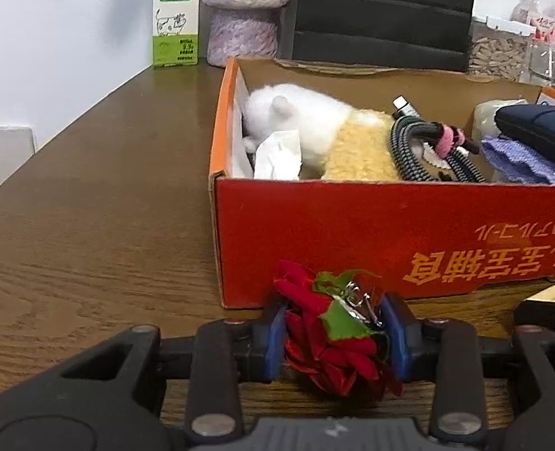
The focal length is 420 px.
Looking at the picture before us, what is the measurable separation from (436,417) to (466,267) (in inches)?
5.96

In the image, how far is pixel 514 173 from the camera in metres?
0.242

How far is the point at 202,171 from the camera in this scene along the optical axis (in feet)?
1.067

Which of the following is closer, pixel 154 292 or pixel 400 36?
pixel 154 292

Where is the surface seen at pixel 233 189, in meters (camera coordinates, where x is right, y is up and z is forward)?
(-0.017, 0.014, 0.160)

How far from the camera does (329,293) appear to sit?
13.9 cm

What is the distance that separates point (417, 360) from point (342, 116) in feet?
0.633

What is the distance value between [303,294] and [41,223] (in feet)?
0.700

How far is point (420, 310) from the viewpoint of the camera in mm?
203

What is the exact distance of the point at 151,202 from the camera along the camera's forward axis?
0.935 feet

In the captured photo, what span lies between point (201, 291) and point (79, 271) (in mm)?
75

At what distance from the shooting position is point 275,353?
0.364 ft

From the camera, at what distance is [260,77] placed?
0.358 metres

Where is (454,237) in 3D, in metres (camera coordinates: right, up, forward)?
(0.080, -0.006, 0.180)

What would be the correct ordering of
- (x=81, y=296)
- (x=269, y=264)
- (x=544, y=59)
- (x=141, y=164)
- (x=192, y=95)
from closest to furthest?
(x=269, y=264), (x=81, y=296), (x=141, y=164), (x=192, y=95), (x=544, y=59)

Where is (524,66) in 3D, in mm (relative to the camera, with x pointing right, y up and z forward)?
(384, 251, 544)

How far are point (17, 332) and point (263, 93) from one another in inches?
8.17

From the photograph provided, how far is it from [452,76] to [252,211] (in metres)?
0.298

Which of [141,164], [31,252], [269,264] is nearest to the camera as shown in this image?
[269,264]

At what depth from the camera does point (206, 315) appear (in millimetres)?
201

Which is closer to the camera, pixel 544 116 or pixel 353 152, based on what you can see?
pixel 353 152

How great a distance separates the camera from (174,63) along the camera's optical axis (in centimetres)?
61.4
